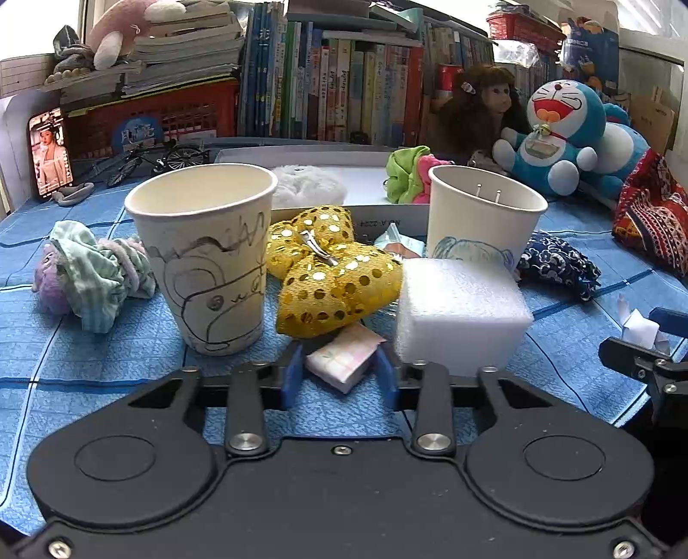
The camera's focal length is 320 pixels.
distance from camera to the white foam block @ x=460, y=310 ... 13.2 centimeters.
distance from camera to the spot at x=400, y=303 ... 16.6 centimeters.
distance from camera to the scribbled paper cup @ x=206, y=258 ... 12.9 centimeters.
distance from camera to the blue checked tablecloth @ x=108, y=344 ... 15.8 centimeters.
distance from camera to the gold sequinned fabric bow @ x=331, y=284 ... 17.0 centimeters.
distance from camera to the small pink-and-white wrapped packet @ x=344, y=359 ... 15.8 centimeters.
